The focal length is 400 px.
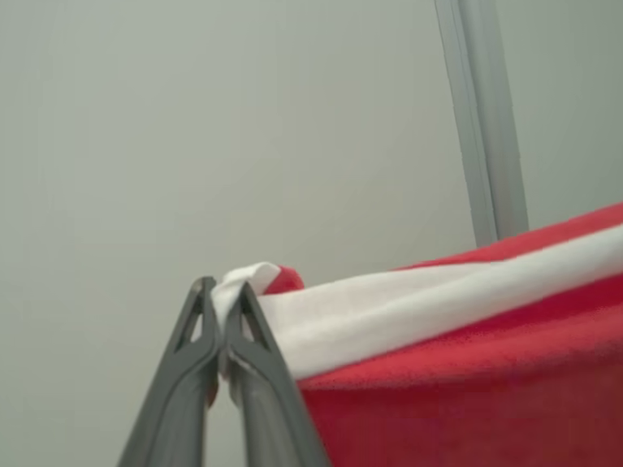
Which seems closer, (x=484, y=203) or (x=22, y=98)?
(x=22, y=98)

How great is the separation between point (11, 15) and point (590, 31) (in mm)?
621

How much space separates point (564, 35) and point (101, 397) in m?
0.654

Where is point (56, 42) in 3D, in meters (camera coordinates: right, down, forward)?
(-0.238, -0.182, 0.337)

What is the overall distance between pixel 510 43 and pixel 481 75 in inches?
1.92

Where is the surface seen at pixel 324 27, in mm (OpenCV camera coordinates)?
(13, -217, 431)

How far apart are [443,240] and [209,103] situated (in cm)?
28.7

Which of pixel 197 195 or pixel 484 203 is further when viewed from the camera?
pixel 484 203

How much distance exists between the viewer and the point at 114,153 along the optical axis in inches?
14.30

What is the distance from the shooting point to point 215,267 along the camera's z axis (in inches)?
15.83

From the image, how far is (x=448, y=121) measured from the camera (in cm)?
49.0

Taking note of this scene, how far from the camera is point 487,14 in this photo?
1.618 ft

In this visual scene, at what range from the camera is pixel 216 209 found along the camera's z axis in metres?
0.394

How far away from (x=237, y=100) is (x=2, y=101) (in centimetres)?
22.8

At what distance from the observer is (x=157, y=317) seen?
395 millimetres

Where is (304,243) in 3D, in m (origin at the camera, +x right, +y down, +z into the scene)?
(-0.009, 0.011, 0.420)

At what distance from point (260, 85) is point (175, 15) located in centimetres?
10.8

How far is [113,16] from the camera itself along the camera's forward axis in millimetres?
354

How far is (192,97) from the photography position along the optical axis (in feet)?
1.251

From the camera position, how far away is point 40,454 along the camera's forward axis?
380 millimetres

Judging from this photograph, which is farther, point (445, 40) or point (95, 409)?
point (445, 40)
